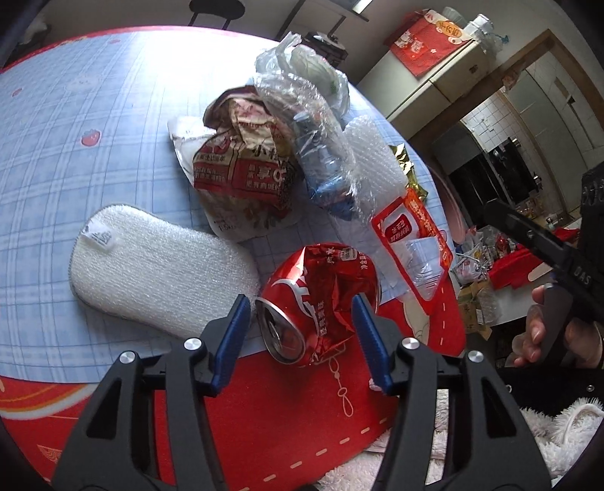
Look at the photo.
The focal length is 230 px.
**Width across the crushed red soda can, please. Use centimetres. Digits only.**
10.5

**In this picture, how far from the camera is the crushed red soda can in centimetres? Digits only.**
13.8

